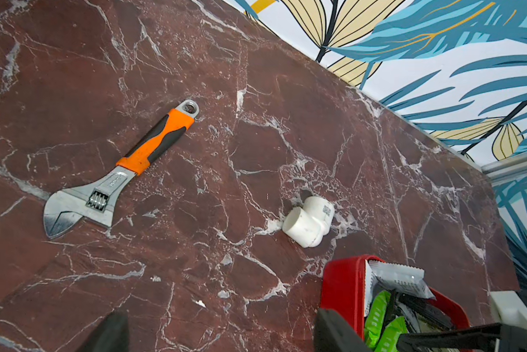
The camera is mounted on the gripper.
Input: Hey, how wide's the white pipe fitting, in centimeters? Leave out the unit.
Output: 4.7
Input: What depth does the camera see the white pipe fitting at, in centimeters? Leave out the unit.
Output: 35.2
